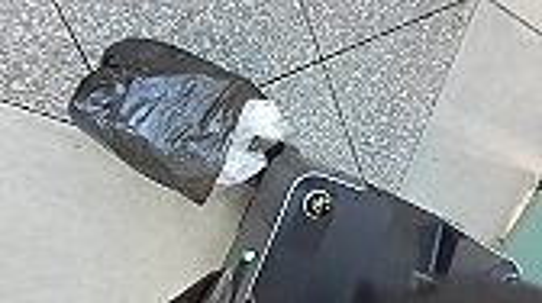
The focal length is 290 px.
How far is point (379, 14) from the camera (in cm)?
85.6
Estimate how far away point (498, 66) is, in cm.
98.0
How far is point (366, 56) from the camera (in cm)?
85.8
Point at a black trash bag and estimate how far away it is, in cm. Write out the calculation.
Pixel: (156, 104)
Opposite edges: (96, 70), (227, 145)
Apparent span = sqrt((227 - 96)^2 + (145 - 70)^2) = 151 px
Actual span ≈ 27.3 cm
Depth = focal length * actual span / apparent span = 290 * 27.3 / 151 = 52.4 cm
